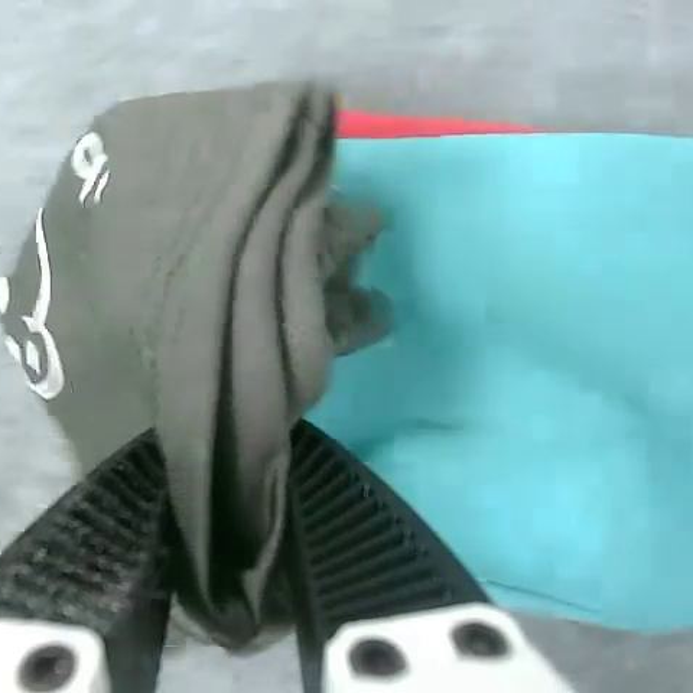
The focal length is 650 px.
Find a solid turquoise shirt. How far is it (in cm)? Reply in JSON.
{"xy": [539, 361], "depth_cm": 20.2}
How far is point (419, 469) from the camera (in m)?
0.204
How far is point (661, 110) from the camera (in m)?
0.252
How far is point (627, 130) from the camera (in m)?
0.252
